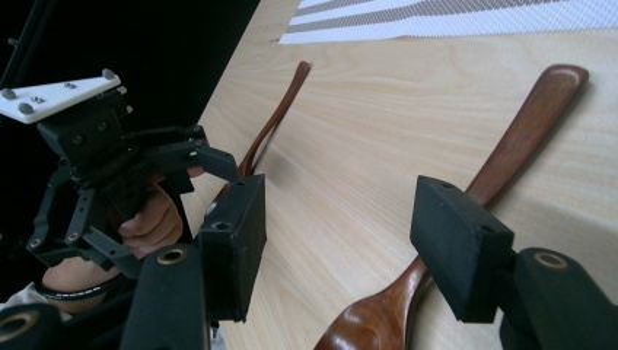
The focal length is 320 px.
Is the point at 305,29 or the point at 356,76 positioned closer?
the point at 356,76

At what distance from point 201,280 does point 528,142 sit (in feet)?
0.411

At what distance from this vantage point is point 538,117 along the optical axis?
0.121m

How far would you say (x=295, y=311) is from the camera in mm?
196

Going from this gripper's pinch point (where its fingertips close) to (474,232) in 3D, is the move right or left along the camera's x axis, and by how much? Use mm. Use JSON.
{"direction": "right", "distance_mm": 27}

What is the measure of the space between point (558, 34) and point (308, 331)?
190 millimetres

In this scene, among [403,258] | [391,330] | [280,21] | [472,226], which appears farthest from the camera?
[280,21]

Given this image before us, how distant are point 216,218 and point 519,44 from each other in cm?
15.6

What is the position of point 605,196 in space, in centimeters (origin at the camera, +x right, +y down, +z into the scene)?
(9.7, 0.7, 10.3)

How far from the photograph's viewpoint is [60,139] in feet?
0.684

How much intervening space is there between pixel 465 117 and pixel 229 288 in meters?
0.136

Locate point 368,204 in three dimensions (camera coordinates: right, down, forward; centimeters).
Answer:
(3.4, 1.7, 18.2)

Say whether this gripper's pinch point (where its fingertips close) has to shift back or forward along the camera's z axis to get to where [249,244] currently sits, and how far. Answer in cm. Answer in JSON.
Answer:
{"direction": "back", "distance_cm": 3.2}

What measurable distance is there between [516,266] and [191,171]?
23.4 centimetres

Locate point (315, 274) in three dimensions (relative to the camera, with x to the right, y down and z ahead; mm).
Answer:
(4, 61, 194)

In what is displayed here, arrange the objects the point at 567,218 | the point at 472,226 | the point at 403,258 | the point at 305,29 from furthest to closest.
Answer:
1. the point at 305,29
2. the point at 403,258
3. the point at 567,218
4. the point at 472,226

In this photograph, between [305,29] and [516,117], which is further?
[305,29]

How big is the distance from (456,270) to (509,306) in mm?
13

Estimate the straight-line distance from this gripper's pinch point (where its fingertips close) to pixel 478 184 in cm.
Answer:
6.3

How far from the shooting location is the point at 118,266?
17.8 centimetres

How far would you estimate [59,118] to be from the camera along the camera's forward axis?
0.211 metres

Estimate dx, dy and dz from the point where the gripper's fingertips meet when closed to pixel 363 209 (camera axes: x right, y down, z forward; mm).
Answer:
(23, 13, 71)

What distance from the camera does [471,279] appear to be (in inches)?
2.79

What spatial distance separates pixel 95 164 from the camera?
9.22 inches

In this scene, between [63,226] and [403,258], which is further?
[63,226]

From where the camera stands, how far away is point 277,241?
23.9 cm

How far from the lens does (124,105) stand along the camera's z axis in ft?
0.802
